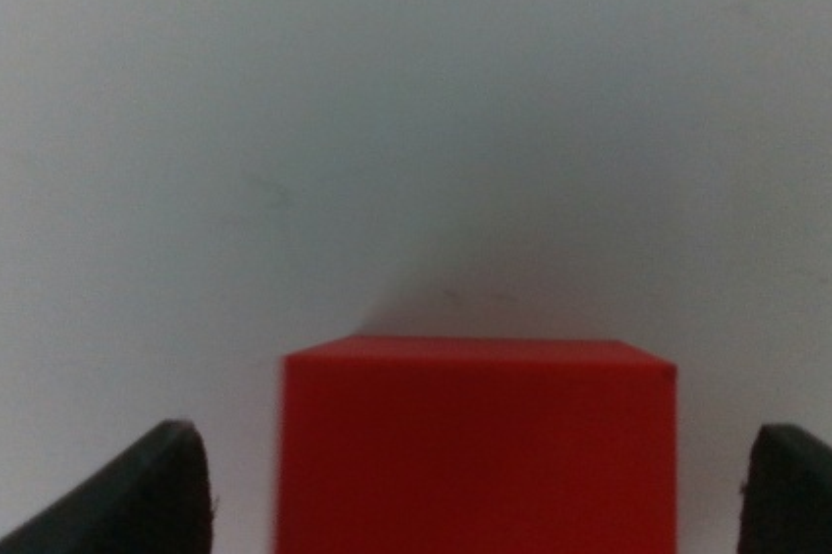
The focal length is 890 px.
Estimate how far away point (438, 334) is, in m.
0.165
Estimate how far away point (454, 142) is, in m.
0.164
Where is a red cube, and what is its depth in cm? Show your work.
Position in the image: (477, 452)
Opposite edges: (281, 469), (674, 469)
Apparent size = 674 - 281 = 393 px
Actual size ≈ 5.3 cm
Depth = focal length * actual size / apparent size = 890 * 5.3 / 393 = 12.0 cm
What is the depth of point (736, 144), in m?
0.161
